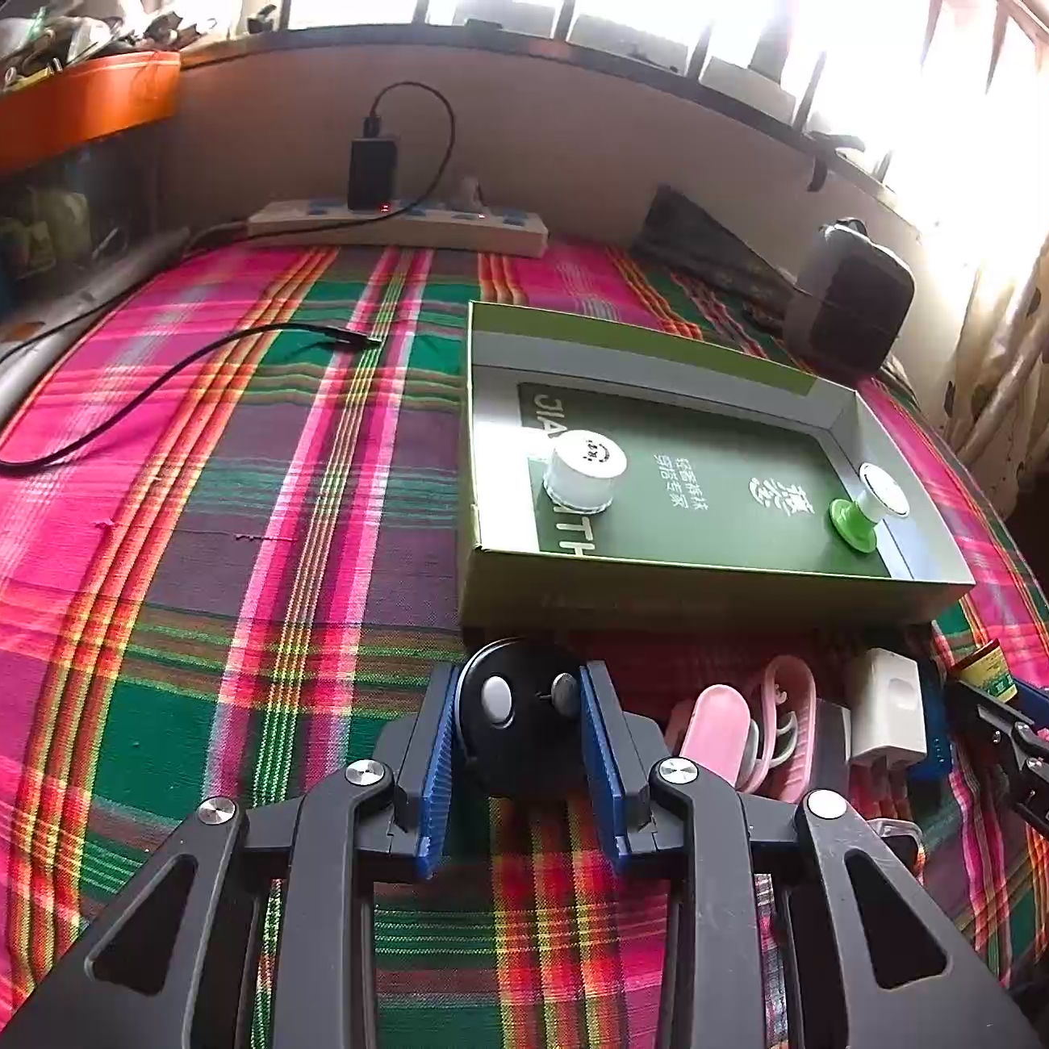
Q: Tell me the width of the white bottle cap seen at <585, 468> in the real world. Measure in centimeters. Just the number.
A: 2.4
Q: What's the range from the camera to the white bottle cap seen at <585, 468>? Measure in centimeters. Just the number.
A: 16.6
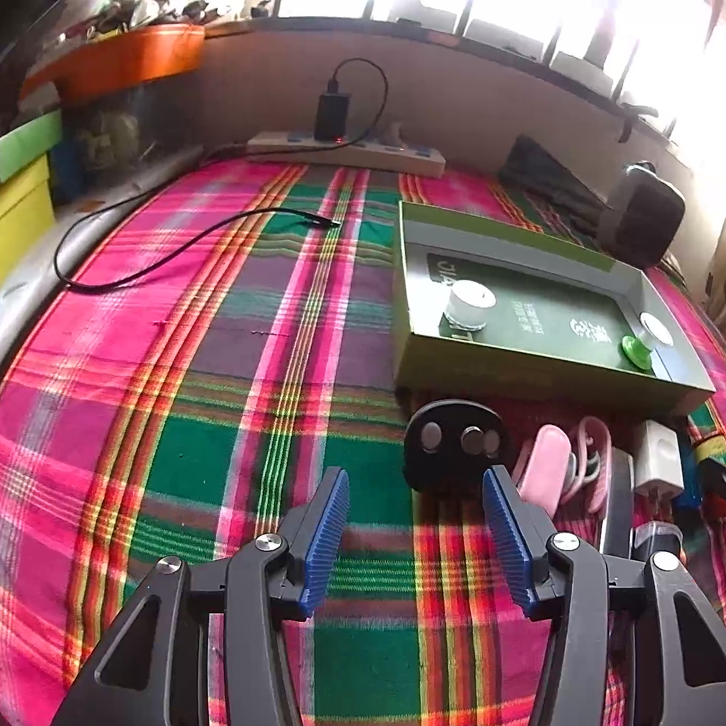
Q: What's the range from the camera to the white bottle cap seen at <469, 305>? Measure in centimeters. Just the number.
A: 18.9
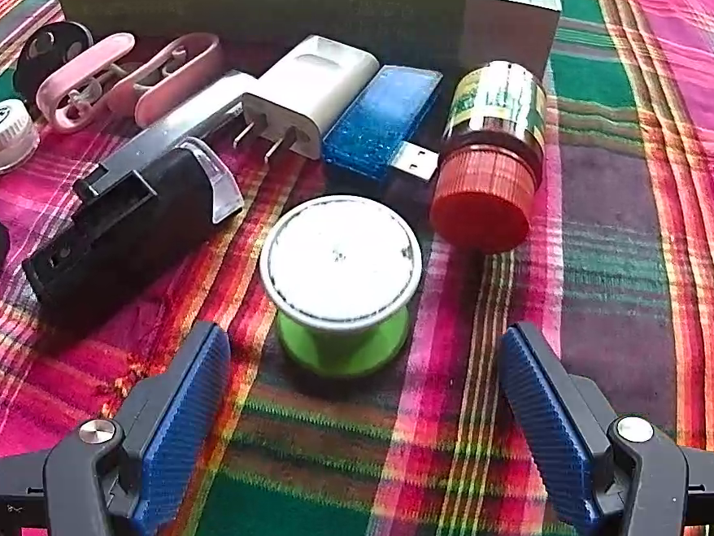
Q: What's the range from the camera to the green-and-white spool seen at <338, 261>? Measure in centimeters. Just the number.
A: 10.3
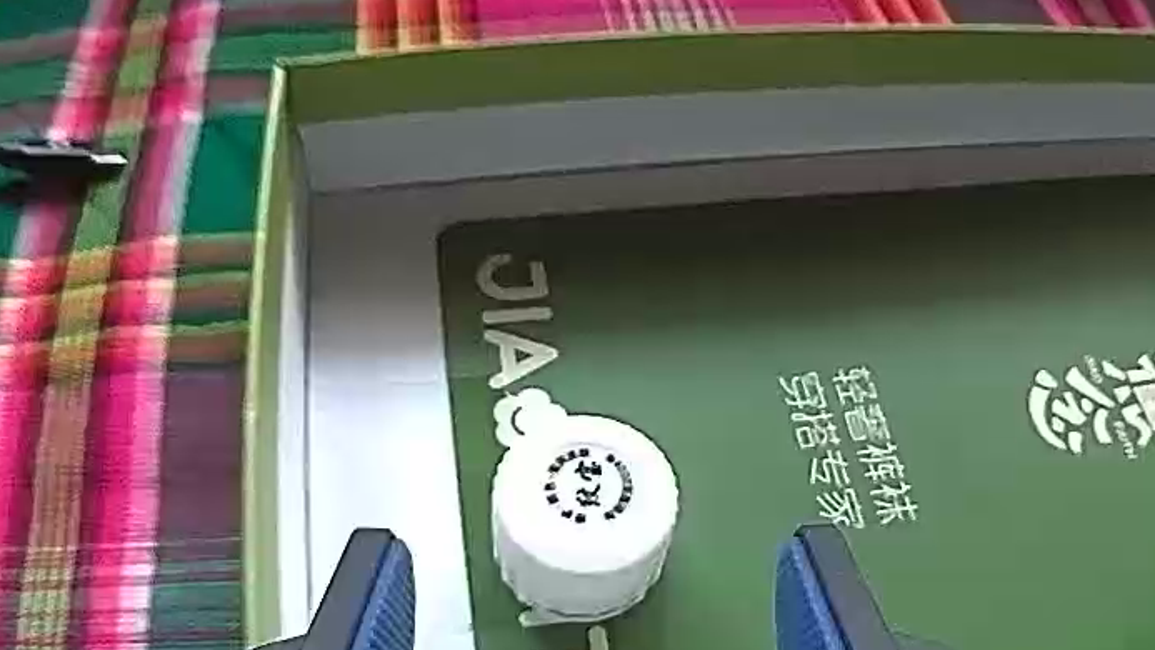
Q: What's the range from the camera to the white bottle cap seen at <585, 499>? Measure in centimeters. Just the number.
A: 14.5
